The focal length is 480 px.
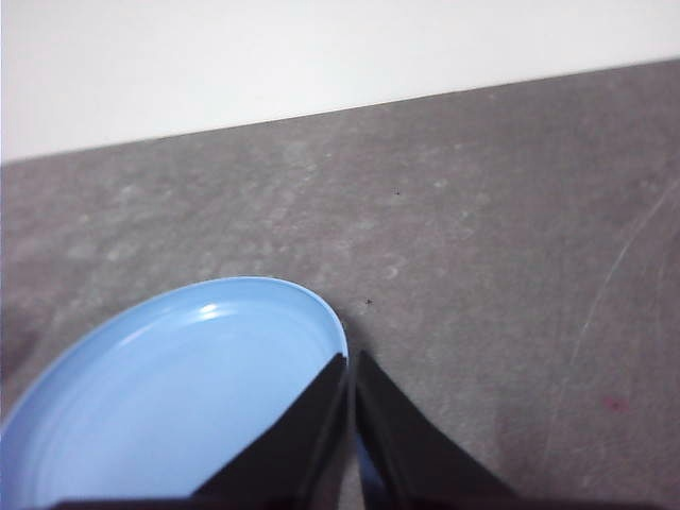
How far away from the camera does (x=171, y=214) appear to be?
53.6cm

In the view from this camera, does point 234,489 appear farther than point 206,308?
No

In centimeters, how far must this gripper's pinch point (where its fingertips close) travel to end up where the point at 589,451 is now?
15.0

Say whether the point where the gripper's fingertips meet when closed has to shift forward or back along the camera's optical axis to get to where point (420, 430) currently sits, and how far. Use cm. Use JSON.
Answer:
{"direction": "back", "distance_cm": 4.0}

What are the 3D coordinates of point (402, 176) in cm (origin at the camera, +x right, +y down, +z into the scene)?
(5.5, -7.8, 48.8)

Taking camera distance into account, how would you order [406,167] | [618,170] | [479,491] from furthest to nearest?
1. [406,167]
2. [618,170]
3. [479,491]

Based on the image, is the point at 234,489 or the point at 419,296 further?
the point at 419,296

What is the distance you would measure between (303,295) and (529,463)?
160 millimetres

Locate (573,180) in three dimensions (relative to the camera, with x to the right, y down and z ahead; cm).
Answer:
(19.2, -6.3, 41.1)

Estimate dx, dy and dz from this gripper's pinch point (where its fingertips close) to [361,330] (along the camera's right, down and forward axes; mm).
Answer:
(8, 21, 187)

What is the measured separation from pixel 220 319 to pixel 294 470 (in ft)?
0.920

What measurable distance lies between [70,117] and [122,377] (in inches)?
25.66

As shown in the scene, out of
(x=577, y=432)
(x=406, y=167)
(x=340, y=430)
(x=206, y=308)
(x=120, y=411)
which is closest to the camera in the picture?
(x=340, y=430)

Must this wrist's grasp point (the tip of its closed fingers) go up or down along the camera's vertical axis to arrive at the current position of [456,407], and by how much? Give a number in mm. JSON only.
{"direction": "down", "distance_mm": 49}

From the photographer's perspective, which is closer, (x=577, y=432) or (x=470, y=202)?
(x=577, y=432)

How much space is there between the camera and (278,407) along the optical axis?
0.860 ft

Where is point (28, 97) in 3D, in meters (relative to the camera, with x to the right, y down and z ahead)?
(-0.521, -0.255, 0.781)

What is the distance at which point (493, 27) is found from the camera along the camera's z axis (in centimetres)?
64.5

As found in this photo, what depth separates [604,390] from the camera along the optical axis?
0.774 ft

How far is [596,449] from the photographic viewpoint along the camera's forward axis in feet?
0.697

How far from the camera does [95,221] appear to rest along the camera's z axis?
1.860 feet

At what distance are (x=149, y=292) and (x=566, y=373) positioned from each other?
1.064ft

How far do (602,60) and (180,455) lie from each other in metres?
0.688

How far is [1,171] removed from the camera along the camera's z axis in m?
0.866

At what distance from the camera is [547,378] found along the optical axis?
0.249 metres

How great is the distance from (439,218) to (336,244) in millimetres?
90

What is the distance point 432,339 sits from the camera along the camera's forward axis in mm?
289
